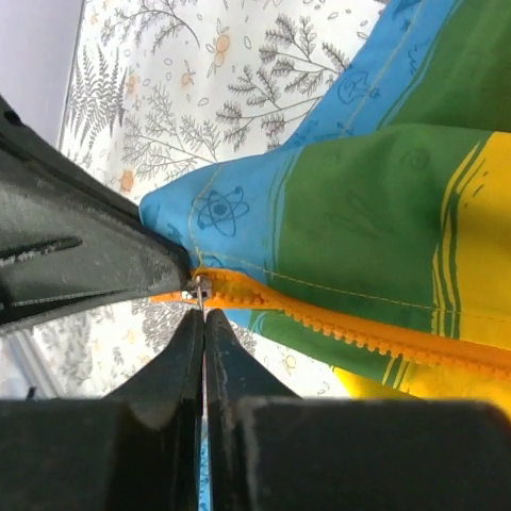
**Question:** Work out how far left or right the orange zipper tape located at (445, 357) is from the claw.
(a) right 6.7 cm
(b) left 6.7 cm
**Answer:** a

